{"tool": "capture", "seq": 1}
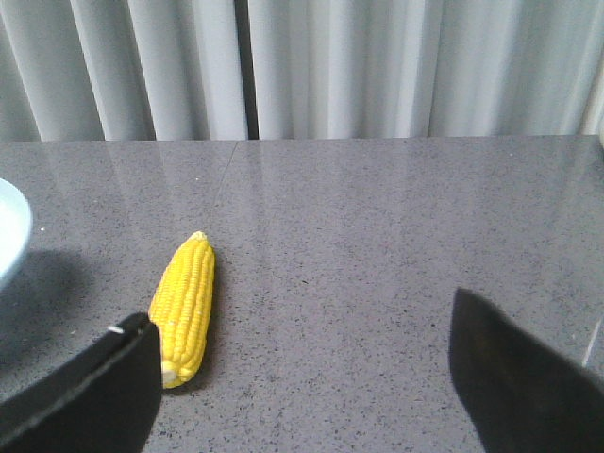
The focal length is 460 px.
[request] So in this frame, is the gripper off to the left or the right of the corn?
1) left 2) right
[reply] 2
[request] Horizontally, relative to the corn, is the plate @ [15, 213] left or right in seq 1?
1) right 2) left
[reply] 2
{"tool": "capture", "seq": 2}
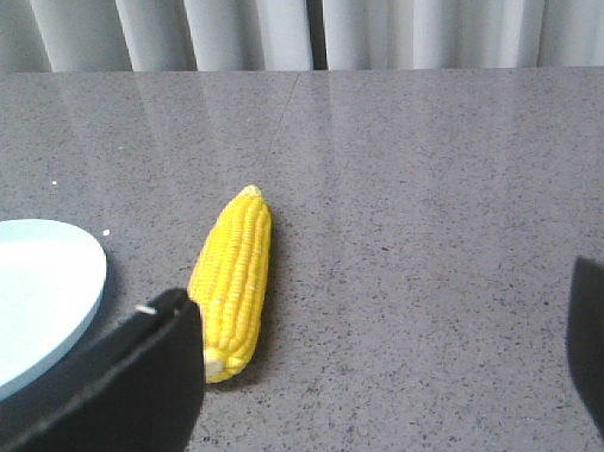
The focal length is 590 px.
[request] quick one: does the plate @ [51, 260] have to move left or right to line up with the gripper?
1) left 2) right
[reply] 2
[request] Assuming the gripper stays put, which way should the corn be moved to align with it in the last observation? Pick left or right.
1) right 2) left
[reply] 1
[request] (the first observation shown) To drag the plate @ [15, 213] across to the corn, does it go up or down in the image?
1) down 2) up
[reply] 1
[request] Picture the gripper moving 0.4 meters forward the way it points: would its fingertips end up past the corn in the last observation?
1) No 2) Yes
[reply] 2
